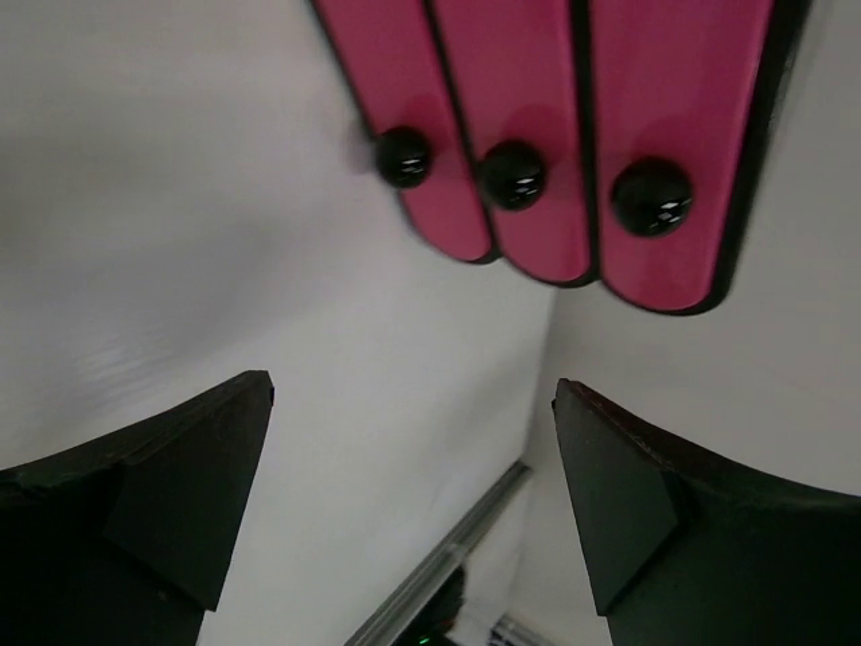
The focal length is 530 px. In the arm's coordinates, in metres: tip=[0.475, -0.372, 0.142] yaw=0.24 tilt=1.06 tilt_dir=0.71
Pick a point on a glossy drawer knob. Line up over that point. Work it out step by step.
Glossy drawer knob: pixel (401, 155)
Spot straight below the gripper: (157, 295)
Error right in the image ≈ 0.104 m
Error up in the image ≈ 0.042 m
Image right, in the arm's axes = (cos(yaw), sin(yaw)) = (cos(0.24), sin(0.24)) = (0.971, 0.238)
Image up, in the arm's axes = (-sin(yaw), cos(yaw)) = (-0.238, 0.971)
Move = error right * image right + error up * image up = 0.104 * (0.971, 0.238) + 0.042 * (-0.238, 0.971) = (0.091, 0.066) m
New position = tip + move = (0.475, -0.372) + (0.091, 0.066) = (0.566, -0.306) m
Distance to move = sqrt(0.091^2 + 0.066^2) = 0.112 m
Already lined up (within 0.02 m)? 0.112 >= 0.02, so no
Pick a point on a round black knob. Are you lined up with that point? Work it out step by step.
Round black knob: pixel (653, 191)
Spot straight below the gripper: (157, 295)
Error right in the image ≈ 0.107 m
Error up in the image ≈ 0.040 m
Image right, in the arm's axes = (cos(yaw), sin(yaw)) = (cos(0.24), sin(0.24)) = (0.971, 0.238)
Image up, in the arm's axes = (-sin(yaw), cos(yaw)) = (-0.238, 0.971)
Move = error right * image right + error up * image up = 0.107 * (0.971, 0.238) + 0.040 * (-0.238, 0.971) = (0.094, 0.064) m
New position = tip + move = (0.475, -0.372) + (0.094, 0.064) = (0.569, -0.308) m
Distance to move = sqrt(0.094^2 + 0.064^2) = 0.114 m
Lined up (within 0.02 m)? 0.114 >= 0.02, so no
